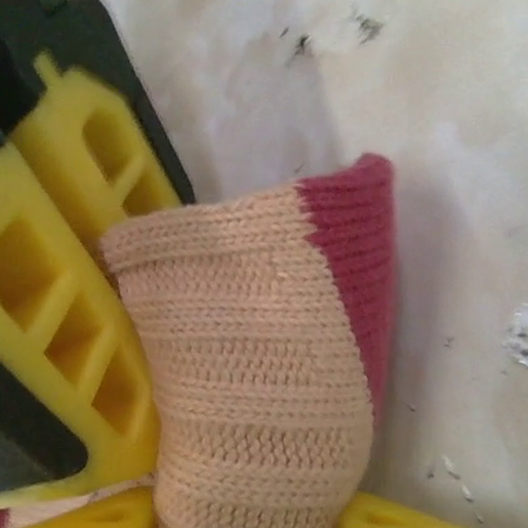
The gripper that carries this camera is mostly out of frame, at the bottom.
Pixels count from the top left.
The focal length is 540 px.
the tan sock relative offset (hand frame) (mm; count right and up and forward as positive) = 2, 38, -5
